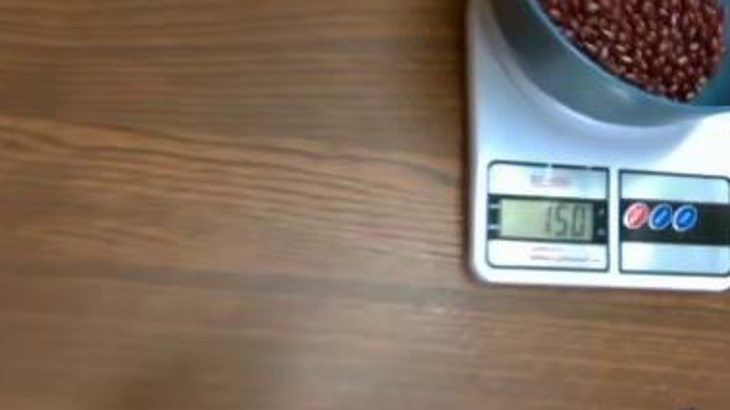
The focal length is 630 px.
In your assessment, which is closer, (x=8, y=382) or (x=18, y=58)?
(x=8, y=382)

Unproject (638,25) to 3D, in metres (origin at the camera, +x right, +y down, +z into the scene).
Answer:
(0.136, -0.089, 0.313)

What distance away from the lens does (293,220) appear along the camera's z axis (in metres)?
0.325

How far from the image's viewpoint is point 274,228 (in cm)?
32.2

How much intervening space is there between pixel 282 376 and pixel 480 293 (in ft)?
0.366

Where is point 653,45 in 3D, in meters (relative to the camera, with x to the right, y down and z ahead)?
(0.143, -0.079, 0.313)

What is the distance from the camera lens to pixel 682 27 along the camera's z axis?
320 mm

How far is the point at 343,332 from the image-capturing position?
12.36 inches

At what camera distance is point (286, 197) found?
327 mm

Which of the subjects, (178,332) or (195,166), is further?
(195,166)

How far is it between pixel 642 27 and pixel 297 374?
24.2cm

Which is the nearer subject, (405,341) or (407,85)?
(405,341)

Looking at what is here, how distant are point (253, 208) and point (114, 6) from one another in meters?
0.133

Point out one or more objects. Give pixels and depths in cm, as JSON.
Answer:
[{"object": "scale", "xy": [607, 220], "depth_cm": 33.1}]

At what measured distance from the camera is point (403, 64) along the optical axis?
1.171 feet

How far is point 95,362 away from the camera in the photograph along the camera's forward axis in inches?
11.55

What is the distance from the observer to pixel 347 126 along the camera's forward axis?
34.2cm

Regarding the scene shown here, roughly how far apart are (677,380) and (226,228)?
25.5 cm
